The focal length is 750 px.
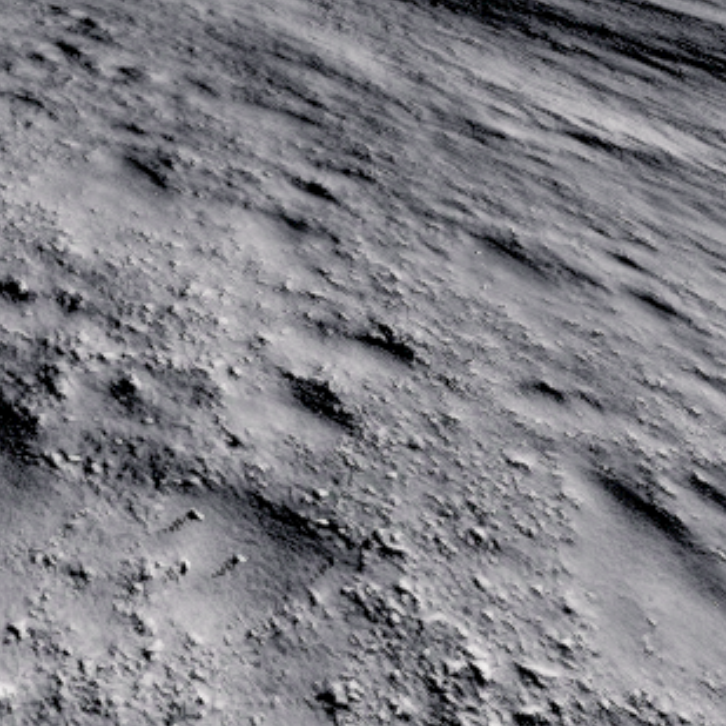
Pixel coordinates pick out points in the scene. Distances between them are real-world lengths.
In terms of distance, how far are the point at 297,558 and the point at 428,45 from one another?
1992 cm

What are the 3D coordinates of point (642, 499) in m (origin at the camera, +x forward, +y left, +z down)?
(5.32, -1.96, 0.91)

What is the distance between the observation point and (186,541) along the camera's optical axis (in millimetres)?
4061

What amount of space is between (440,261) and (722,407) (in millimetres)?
3066

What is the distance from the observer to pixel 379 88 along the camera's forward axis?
47.7 ft

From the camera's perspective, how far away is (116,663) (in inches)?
136

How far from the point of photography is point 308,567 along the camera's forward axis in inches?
162

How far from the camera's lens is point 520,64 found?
2222 cm

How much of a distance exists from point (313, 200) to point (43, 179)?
278cm

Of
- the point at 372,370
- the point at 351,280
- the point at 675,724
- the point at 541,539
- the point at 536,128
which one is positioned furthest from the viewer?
the point at 536,128

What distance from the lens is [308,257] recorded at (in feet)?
23.5

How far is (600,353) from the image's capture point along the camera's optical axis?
703cm

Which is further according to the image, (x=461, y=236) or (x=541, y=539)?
(x=461, y=236)

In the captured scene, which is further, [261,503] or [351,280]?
[351,280]

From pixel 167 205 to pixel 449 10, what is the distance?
24884 millimetres

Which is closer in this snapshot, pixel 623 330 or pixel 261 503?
pixel 261 503

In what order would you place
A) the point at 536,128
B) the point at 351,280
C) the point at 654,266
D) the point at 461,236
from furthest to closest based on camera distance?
the point at 536,128 → the point at 654,266 → the point at 461,236 → the point at 351,280

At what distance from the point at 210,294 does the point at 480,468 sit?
101 inches

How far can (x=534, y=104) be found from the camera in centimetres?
1764

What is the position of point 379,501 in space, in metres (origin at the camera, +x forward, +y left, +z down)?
(4.65, -0.11, 0.78)

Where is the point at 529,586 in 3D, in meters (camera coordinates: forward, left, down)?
(4.40, -0.95, 1.21)

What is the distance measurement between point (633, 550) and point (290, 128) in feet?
25.7

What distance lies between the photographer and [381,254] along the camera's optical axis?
766cm
